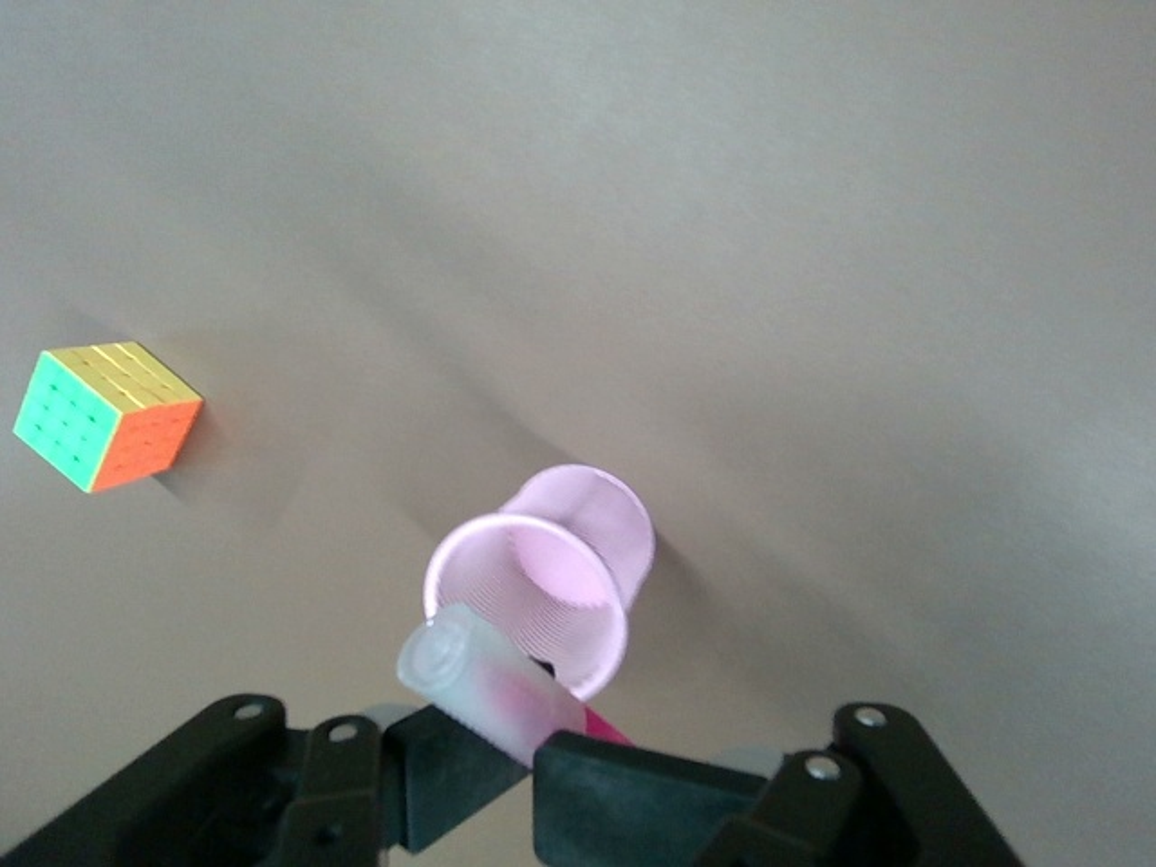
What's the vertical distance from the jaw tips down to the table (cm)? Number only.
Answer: 21.4
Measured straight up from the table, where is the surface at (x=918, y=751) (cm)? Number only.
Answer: 25.5
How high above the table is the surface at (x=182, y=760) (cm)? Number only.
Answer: 28.4
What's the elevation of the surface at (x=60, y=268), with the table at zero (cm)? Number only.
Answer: 0.0
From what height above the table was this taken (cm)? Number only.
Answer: 35.2
